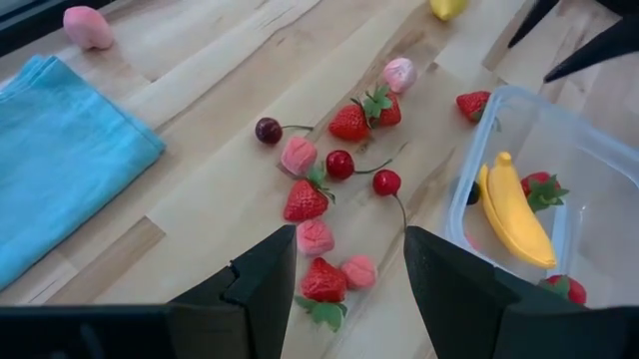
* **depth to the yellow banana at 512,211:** 26 cm
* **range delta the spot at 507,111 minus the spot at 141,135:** 11 cm
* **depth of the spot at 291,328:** 23 cm
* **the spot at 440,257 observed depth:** 8 cm
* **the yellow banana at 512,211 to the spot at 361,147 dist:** 14 cm
